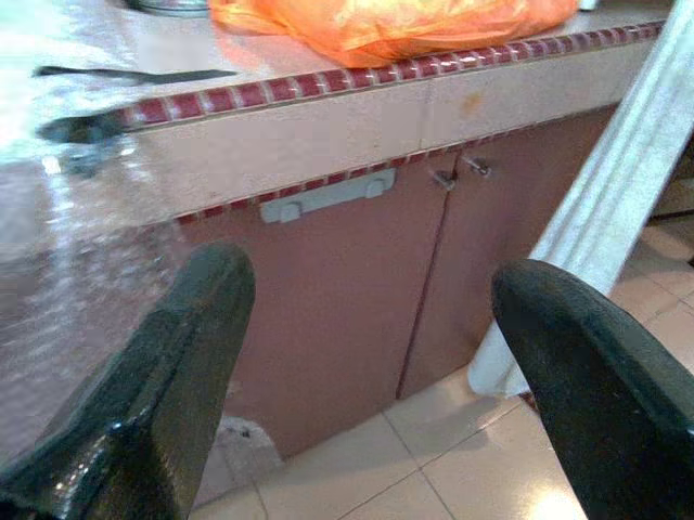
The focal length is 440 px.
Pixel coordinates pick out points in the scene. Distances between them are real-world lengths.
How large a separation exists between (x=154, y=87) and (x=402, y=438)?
80.3cm

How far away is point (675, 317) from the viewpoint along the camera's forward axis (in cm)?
104.6

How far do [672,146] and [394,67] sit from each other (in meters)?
0.377

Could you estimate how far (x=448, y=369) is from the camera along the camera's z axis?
3.085 feet

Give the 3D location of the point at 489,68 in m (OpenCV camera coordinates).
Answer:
(0.117, -0.160, 0.366)

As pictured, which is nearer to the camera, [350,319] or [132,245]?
[132,245]

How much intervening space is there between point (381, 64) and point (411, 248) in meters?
0.289

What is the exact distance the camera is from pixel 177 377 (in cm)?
6.2

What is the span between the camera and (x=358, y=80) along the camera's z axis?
12.41 inches

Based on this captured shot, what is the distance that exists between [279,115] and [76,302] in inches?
7.50

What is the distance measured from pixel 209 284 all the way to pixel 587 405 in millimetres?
68

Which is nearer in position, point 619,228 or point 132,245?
point 132,245

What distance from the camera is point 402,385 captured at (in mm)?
873

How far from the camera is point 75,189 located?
0.248 metres

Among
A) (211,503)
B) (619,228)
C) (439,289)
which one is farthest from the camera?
(211,503)

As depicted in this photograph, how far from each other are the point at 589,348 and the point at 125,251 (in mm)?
291

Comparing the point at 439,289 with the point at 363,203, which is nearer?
the point at 363,203

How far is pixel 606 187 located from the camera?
1.752 feet

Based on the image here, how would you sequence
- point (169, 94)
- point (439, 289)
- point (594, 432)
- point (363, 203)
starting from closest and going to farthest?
1. point (594, 432)
2. point (169, 94)
3. point (363, 203)
4. point (439, 289)

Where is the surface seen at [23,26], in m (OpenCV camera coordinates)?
(-0.218, -0.154, 0.288)

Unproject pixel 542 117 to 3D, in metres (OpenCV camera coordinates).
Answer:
(0.197, -0.145, 0.446)

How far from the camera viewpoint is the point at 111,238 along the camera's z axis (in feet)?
0.915

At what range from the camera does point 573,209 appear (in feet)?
1.866
